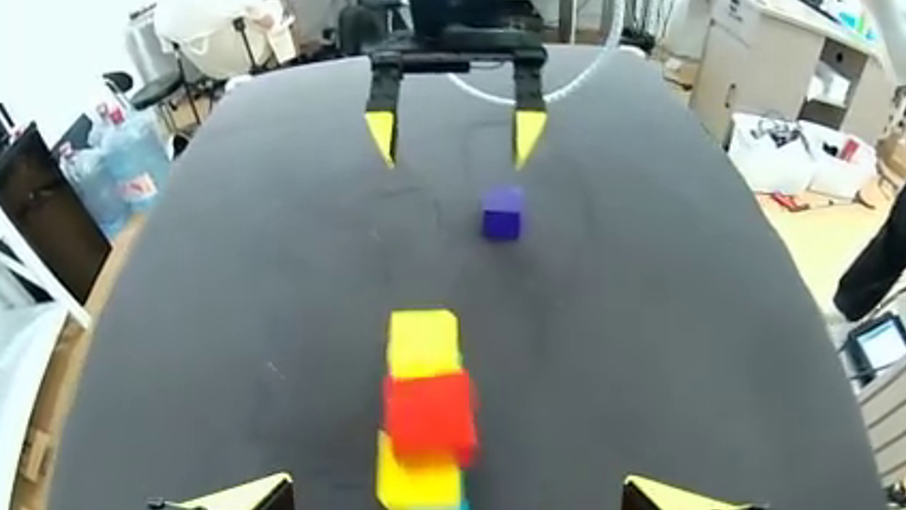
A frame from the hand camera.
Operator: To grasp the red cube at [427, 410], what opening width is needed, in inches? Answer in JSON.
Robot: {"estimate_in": 1.3}
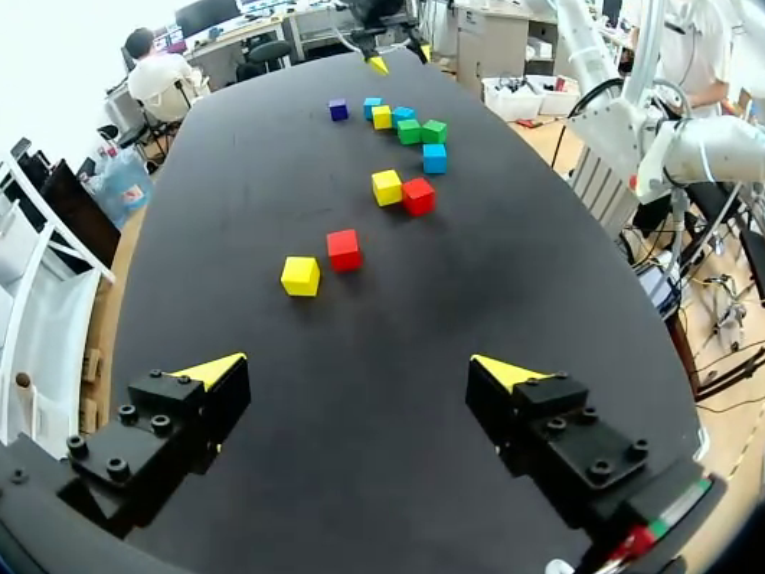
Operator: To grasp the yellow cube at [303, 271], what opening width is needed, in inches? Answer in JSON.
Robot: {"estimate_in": 1.5}
